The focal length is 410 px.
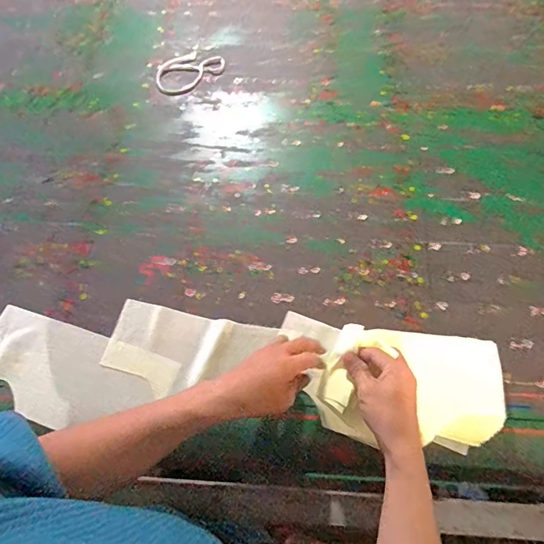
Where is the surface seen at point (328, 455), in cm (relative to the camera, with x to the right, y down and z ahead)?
(7.4, 24.0, 53.7)

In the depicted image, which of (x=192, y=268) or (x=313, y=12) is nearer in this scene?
(x=192, y=268)

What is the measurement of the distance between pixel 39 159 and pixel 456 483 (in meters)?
0.828

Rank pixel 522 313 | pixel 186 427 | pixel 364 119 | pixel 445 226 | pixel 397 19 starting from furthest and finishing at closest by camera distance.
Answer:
1. pixel 397 19
2. pixel 364 119
3. pixel 445 226
4. pixel 522 313
5. pixel 186 427

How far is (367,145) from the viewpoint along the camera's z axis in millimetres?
750

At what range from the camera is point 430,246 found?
2.163 ft

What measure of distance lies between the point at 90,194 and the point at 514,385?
0.725 metres

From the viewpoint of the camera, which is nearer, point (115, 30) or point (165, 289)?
point (165, 289)

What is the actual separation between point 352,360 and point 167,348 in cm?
26.9

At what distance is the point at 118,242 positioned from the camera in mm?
672

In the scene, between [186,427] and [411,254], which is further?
[411,254]

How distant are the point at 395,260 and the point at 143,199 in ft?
1.418

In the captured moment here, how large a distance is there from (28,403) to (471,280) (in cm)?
66.8

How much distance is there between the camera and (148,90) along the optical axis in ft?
2.648

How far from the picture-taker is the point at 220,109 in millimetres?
787

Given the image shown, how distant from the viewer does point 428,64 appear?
32.02 inches

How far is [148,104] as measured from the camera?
2.615 ft

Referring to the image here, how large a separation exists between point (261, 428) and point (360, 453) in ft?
0.436

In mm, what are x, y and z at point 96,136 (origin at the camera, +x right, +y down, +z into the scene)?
(-325, -251, 755)

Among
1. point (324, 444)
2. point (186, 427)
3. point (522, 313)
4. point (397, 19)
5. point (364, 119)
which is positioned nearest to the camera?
point (186, 427)

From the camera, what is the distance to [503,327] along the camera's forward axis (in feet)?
1.975

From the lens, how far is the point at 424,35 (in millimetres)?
843

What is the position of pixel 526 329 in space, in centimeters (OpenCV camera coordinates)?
(37.4, 8.4, 60.1)
